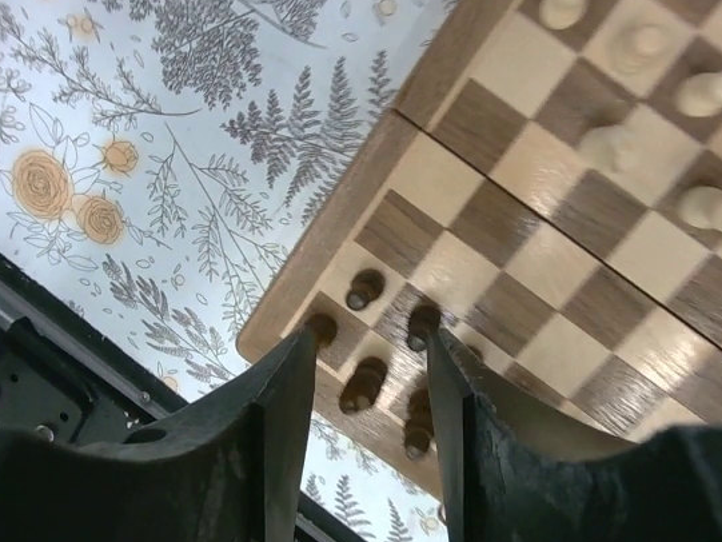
If you scanned the image starting at its left edge, which would you reach last, the pale pawn at [705, 208] or the dark brown pawn at [361, 393]?
Answer: the pale pawn
A scan reads the image's pixels row by row starting from the top. Which does it reach first, the pale pawn at [705, 208] or the dark brown pawn at [361, 393]?
Answer: the pale pawn
On a mirror-reversed display of this view, which side of the dark brown pawn at [361, 393] would the pale pawn at [705, 208] show up on, right or left?
Answer: left
